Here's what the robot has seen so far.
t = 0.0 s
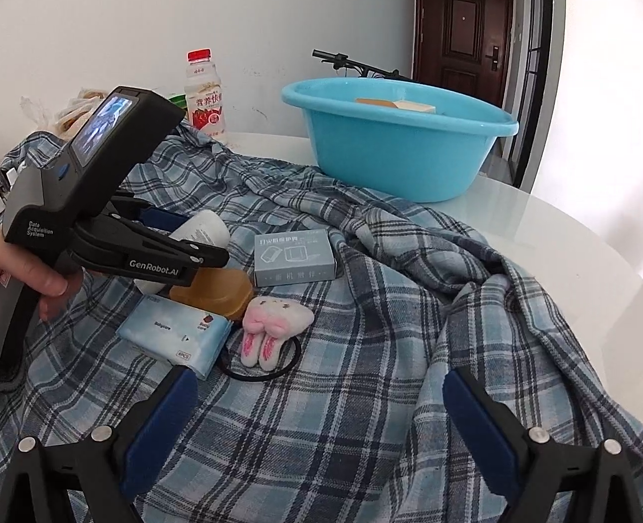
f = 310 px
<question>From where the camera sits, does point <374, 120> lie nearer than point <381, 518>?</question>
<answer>No</answer>
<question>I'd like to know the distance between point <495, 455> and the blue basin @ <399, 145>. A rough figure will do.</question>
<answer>~27 cm</answer>
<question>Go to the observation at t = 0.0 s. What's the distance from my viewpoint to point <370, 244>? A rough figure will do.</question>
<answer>It's about 24 cm away.</answer>
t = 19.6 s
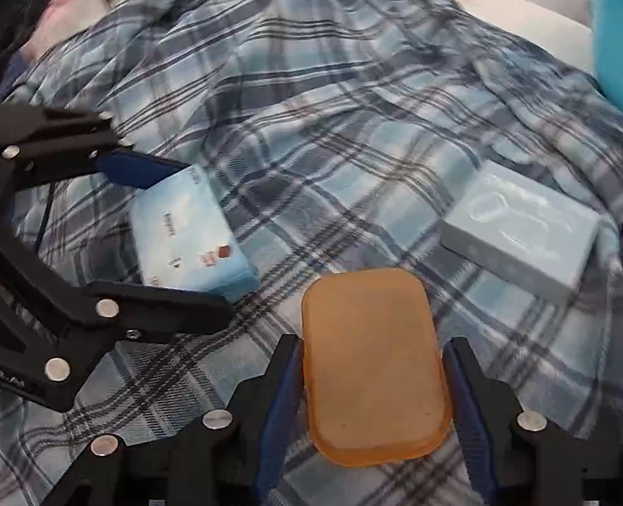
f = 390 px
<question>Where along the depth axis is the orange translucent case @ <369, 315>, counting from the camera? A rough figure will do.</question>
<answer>The depth is 11 cm.</answer>
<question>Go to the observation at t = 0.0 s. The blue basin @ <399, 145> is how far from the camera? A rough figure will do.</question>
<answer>Depth: 27 cm.</answer>
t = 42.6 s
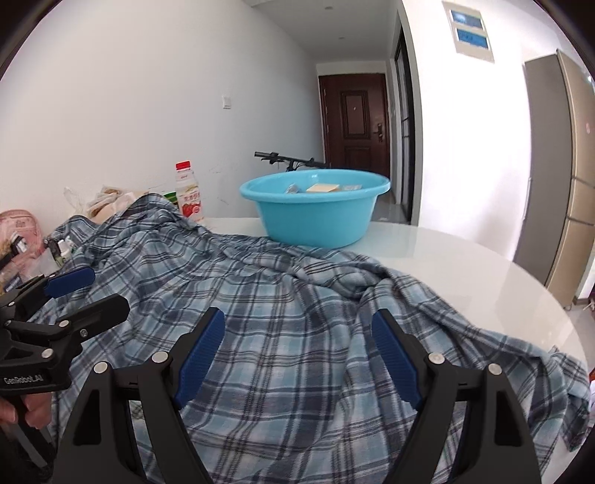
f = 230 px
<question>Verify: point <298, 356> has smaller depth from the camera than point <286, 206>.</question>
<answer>Yes</answer>
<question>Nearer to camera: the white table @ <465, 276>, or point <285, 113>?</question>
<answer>Going with the white table @ <465, 276>.</answer>
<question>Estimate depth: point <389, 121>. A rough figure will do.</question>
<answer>Approximately 326 cm.</answer>
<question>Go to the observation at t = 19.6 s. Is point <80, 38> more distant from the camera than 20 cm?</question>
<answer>Yes</answer>
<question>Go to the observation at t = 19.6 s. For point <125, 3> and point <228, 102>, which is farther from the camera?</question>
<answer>I think point <125, 3>.</answer>
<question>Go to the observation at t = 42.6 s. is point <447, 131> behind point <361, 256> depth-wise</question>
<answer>Yes</answer>
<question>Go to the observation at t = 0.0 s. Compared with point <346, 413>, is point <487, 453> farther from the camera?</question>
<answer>No</answer>
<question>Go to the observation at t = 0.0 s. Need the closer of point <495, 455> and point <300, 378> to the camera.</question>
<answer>That's point <495, 455>.</answer>
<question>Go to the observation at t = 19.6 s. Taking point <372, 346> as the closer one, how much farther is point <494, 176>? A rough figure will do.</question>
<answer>Just about 6 cm.</answer>
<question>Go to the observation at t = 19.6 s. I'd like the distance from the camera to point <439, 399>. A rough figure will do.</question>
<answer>That's 9 cm.</answer>
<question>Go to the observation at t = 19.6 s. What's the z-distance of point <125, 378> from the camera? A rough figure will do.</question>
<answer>16 cm or so.</answer>
